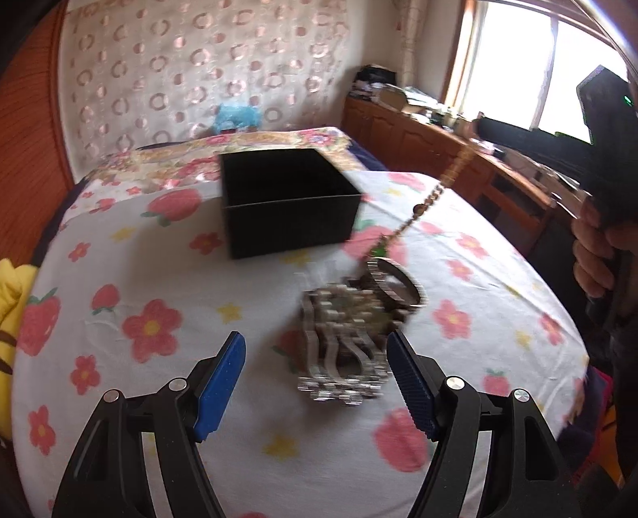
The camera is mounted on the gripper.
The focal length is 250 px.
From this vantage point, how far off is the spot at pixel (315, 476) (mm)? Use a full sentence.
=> The camera is separated from the spot at pixel (315, 476) by 103mm.
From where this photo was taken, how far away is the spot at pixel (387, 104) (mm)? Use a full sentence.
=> The spot at pixel (387, 104) is at a depth of 1592mm.
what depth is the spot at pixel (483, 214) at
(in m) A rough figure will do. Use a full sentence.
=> From the viewpoint of this photo, the spot at pixel (483, 214) is 1.21m away.
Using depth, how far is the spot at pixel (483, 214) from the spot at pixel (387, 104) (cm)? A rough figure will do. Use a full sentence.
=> The Euclidean distance from the spot at pixel (483, 214) to the spot at pixel (387, 104) measures 108cm.
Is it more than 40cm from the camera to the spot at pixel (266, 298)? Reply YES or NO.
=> NO
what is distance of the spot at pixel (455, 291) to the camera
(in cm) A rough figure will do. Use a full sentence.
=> Seen from the camera, the spot at pixel (455, 291) lies at a depth of 23cm.
